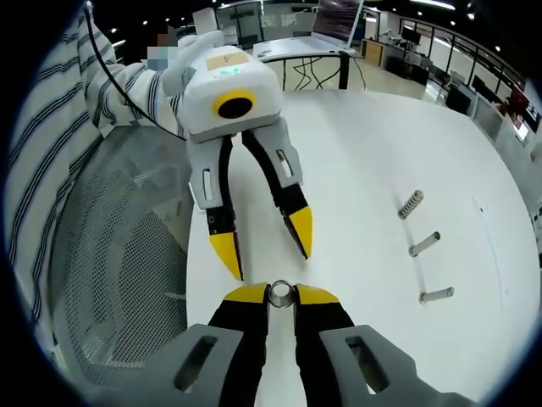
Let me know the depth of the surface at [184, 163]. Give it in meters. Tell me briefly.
About 0.300 m.
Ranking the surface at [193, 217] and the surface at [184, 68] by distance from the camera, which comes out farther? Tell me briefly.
The surface at [193, 217] lies farther out.
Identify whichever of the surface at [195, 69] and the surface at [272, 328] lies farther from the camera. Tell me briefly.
The more distant is the surface at [272, 328].
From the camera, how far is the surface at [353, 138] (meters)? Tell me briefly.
About 0.321 m from the camera.
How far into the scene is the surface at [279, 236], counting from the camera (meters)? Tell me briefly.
I'd say 0.228 m.
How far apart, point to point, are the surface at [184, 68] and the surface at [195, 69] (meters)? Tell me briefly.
0.010 m
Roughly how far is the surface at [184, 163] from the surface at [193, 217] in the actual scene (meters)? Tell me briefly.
Just about 0.118 m.
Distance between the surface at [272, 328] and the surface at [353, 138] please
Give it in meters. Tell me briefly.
0.351 m
